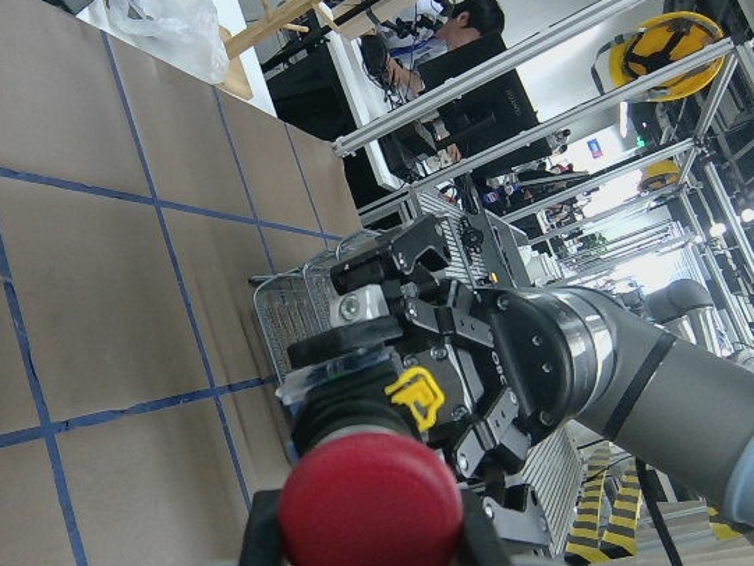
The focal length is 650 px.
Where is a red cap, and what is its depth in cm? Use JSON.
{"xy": [371, 506], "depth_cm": 12.7}
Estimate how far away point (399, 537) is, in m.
0.130
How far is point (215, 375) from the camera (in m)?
0.759
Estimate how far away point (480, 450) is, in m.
0.230
